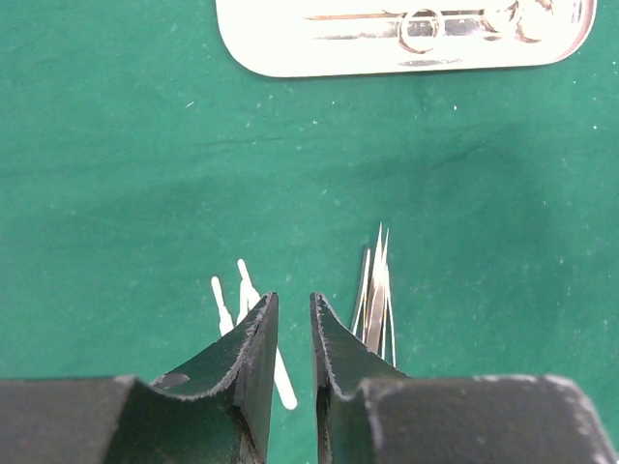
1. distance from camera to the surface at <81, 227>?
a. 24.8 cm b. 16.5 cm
a
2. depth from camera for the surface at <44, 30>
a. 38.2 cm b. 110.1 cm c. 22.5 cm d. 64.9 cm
c
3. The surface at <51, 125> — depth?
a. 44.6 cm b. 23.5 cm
b
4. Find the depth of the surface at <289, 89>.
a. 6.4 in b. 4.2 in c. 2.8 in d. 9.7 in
d
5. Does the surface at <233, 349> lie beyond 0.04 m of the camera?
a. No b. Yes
b
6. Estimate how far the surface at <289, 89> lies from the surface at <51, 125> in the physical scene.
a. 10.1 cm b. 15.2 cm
b
